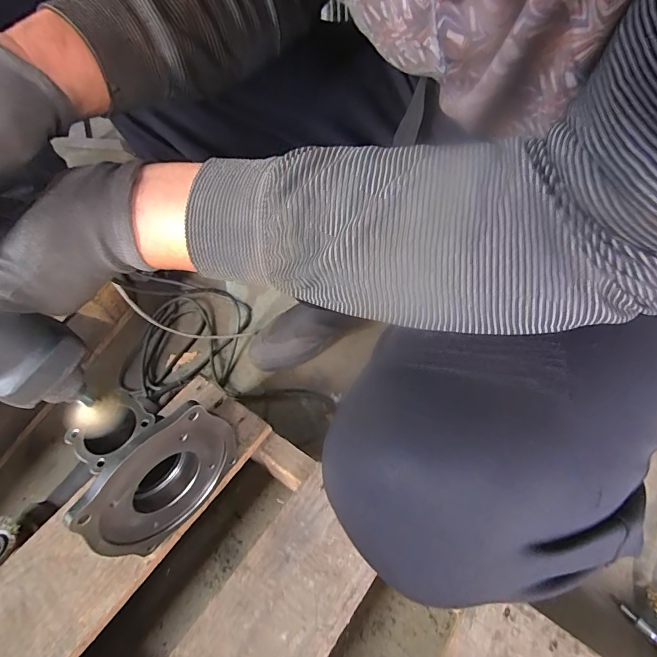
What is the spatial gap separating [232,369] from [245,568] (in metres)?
0.354

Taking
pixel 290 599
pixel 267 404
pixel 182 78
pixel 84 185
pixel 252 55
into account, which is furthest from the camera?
pixel 267 404

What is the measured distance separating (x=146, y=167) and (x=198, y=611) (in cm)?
52.1

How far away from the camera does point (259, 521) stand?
558 mm

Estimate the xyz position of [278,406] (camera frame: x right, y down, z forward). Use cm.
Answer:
(-8.1, 13.1, 67.1)

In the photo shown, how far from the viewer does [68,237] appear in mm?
229

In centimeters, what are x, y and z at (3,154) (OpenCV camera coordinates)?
(-17.5, -9.3, 23.1)

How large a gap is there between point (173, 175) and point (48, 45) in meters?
0.099

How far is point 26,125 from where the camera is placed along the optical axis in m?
0.237

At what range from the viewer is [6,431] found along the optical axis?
2.197 feet

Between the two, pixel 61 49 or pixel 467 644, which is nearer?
pixel 61 49

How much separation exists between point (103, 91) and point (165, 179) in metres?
0.092

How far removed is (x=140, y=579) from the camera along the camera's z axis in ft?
1.435

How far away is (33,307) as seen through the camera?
25.3 centimetres

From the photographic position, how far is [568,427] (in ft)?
0.550

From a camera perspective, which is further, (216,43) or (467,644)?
(467,644)

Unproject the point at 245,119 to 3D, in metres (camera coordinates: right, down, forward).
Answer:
(-0.076, -0.193, 0.390)

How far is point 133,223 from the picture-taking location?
0.229m

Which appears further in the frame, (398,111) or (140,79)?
(398,111)

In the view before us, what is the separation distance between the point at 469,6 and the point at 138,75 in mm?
213

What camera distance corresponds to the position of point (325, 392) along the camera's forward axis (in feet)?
2.186

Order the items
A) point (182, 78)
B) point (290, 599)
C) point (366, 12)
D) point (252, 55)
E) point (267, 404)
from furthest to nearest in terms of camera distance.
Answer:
point (267, 404) → point (290, 599) → point (252, 55) → point (182, 78) → point (366, 12)

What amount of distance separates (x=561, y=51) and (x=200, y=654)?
52.5 cm
